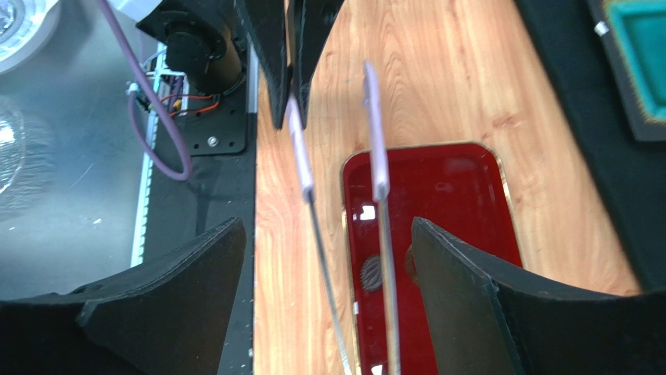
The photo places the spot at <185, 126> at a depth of 39 centimeters.
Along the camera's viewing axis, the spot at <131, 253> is 35 centimeters out.
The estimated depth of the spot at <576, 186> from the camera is 35 centimeters.
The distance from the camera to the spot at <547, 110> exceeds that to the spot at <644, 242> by 5 centimeters.
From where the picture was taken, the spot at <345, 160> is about 37 centimeters away.
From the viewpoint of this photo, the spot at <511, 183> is 36 centimeters away.
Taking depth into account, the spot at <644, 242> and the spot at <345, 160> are 31 centimeters apart.
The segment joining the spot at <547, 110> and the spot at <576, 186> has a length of 9 centimeters.
